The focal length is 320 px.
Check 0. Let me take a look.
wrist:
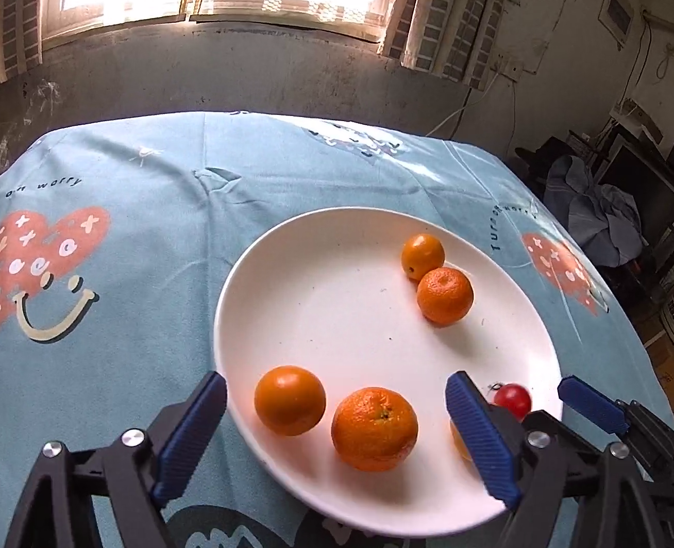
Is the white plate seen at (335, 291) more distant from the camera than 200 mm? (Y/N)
Y

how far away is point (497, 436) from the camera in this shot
72 mm

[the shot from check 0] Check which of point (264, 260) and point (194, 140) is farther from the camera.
point (194, 140)

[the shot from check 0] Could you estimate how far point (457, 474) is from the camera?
158 mm

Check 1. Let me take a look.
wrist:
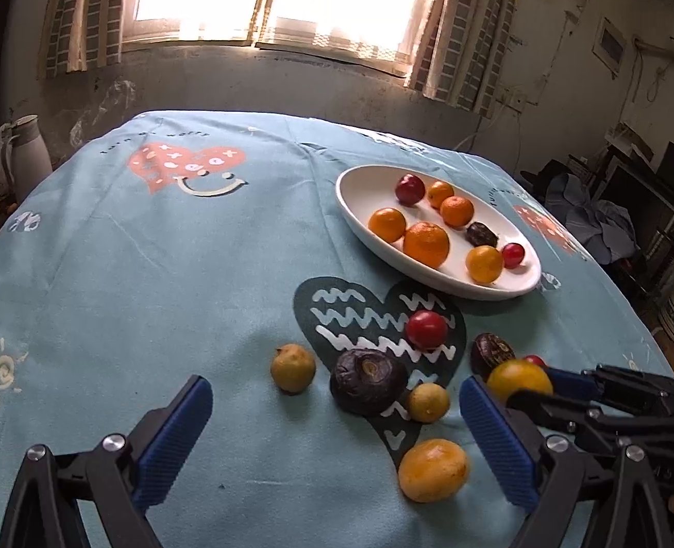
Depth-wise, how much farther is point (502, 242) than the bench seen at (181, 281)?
166 mm

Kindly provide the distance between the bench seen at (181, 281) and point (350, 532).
198 mm

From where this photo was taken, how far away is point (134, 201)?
262 mm

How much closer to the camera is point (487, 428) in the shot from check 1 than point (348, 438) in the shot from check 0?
52 mm

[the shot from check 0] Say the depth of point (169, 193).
258 mm

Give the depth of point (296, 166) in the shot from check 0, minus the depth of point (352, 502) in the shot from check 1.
204 mm

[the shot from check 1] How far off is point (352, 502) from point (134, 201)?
311 mm

